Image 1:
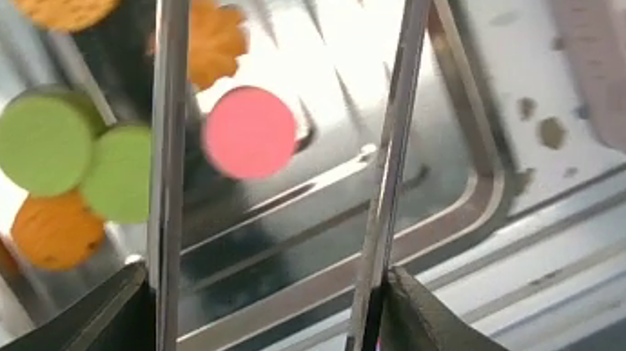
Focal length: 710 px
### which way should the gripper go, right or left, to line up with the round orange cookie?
left

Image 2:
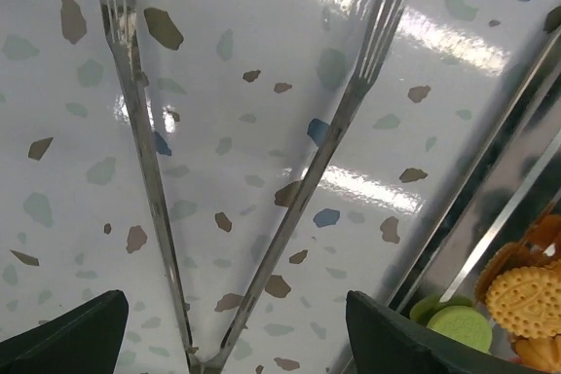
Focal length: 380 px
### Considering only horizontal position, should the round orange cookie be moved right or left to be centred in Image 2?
left

